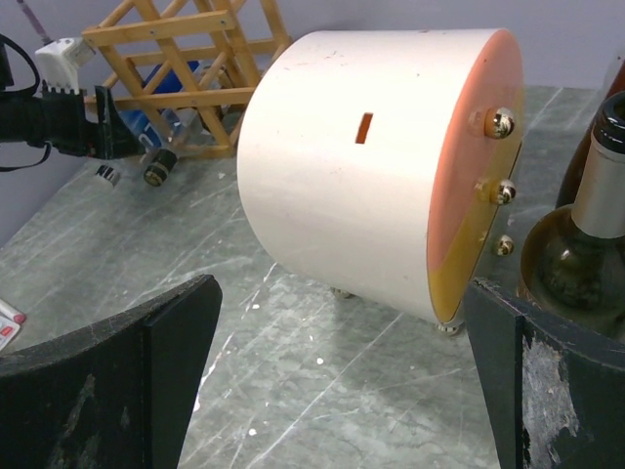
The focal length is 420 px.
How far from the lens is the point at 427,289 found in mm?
287

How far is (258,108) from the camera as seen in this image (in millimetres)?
329

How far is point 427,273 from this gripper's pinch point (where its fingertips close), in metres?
0.141

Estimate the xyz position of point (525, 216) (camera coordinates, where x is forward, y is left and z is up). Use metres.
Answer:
(0.468, -0.247, 0.021)

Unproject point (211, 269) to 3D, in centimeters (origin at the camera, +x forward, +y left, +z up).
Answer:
(57.8, 13.2, -4.6)

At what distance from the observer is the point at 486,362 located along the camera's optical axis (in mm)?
119

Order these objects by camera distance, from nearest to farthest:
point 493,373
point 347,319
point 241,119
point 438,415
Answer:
point 493,373 < point 438,415 < point 347,319 < point 241,119

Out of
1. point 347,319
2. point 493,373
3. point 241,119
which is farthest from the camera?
point 241,119

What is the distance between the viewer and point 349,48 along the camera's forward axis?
1.059 ft

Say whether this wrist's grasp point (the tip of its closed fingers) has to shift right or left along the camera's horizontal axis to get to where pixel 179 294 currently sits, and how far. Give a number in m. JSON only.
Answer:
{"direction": "left", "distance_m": 0.048}

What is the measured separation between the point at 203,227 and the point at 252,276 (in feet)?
0.434

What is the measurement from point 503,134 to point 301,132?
141 mm

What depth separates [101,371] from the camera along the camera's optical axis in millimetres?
86

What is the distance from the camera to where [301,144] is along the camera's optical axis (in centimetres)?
30.2

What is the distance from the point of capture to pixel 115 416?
0.091 metres

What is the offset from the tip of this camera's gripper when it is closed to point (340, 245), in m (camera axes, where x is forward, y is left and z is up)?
(0.163, -0.011, 0.010)

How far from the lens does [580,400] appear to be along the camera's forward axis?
2.67 inches

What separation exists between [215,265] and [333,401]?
25.1 cm

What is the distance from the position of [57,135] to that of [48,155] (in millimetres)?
221

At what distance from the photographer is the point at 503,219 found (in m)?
0.405

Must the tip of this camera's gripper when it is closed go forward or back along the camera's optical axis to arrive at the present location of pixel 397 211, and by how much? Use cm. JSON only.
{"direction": "forward", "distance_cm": 11.4}

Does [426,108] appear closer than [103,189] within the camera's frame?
Yes

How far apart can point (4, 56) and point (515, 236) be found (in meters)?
0.629

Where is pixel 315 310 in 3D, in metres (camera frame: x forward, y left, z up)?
(0.489, -0.005, -0.087)

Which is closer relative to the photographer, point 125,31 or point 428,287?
point 428,287

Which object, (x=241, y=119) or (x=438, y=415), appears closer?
(x=438, y=415)

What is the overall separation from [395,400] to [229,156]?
1.555ft
